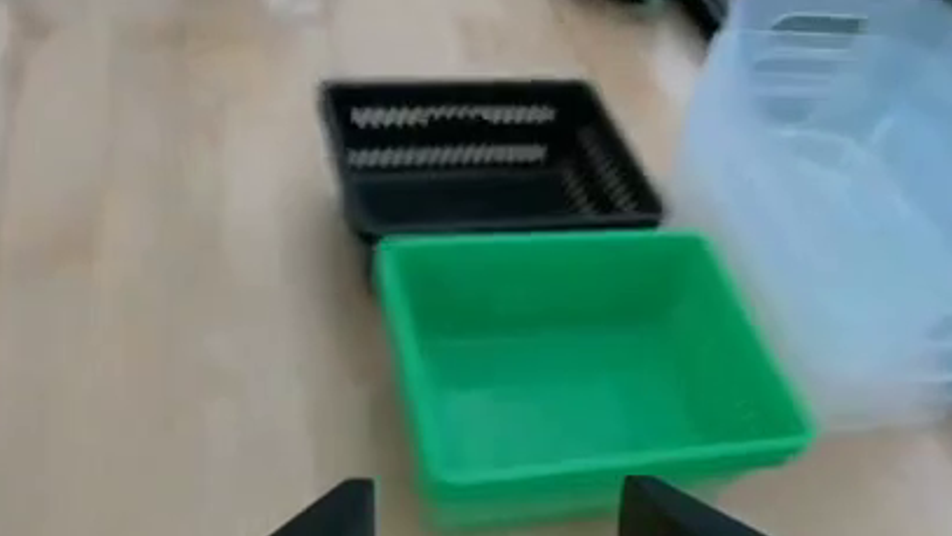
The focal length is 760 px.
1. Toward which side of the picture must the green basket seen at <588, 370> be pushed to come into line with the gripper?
left
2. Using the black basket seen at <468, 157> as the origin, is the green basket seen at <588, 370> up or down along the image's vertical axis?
down
